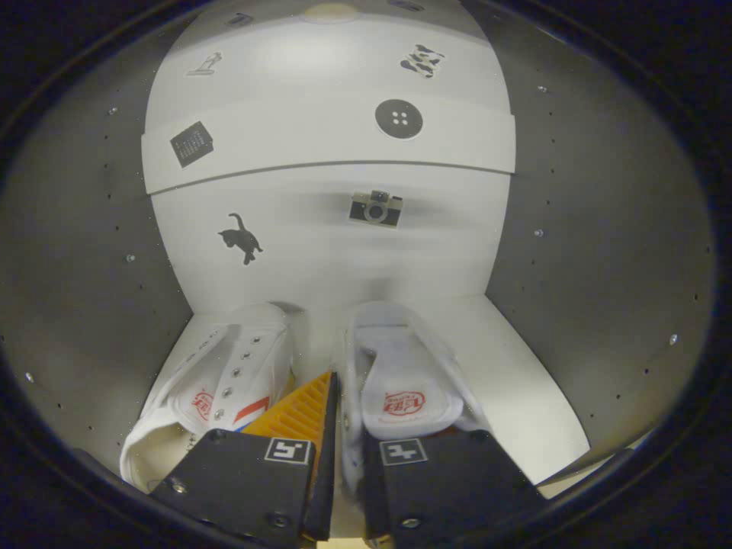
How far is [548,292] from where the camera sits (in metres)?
0.168

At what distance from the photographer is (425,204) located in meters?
0.199

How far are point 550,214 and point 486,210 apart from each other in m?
0.069

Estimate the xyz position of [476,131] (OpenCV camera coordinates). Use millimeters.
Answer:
(98, -142, 161)

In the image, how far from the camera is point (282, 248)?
0.206 meters

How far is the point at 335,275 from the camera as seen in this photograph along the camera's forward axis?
0.758ft

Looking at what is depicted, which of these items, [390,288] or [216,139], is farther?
[390,288]

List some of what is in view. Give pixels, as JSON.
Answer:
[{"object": "white shoe cabinet", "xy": [617, 252]}]

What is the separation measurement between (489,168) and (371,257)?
149 mm

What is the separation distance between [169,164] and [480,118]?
272 millimetres

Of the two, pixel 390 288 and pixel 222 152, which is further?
pixel 390 288

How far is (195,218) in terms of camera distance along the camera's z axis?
17.4cm

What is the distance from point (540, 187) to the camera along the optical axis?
0.158 m

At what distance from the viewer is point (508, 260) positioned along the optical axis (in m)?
0.224

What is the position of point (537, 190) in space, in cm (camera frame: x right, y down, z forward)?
(15.2, -8.4, 16.3)

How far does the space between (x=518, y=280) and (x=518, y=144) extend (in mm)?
153

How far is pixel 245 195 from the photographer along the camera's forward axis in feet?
0.562
